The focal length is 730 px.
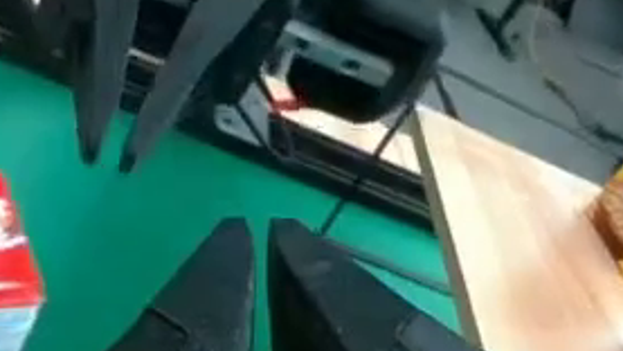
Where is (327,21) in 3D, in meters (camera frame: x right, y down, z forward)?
(0.005, -0.054, 0.258)

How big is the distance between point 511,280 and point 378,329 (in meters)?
0.366

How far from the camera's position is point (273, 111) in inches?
27.79

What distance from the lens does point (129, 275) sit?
0.482 meters

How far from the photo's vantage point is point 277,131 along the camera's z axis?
2.298 ft

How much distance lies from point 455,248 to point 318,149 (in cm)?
31.0

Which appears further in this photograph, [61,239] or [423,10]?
[61,239]

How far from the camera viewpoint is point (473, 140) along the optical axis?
21.94 inches

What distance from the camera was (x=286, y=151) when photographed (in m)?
0.683

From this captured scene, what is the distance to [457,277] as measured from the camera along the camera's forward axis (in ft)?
1.333

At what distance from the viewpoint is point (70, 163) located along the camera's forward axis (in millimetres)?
539

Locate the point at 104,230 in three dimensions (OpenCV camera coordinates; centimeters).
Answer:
(-14.6, 3.9, 50.3)

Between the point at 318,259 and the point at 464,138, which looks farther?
the point at 464,138

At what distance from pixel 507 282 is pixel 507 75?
3696 millimetres

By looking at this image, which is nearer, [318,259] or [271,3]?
[318,259]

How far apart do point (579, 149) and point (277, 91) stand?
306.7 cm

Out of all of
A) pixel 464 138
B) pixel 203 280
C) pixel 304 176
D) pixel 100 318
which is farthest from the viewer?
pixel 304 176

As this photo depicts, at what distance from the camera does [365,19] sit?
252 millimetres

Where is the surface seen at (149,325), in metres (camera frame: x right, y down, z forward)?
(-0.016, 0.015, 0.072)

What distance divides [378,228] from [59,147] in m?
0.296

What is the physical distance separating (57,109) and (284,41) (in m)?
0.384

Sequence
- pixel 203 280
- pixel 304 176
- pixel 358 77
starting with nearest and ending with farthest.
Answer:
pixel 203 280 → pixel 358 77 → pixel 304 176

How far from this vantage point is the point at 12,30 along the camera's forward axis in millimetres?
593
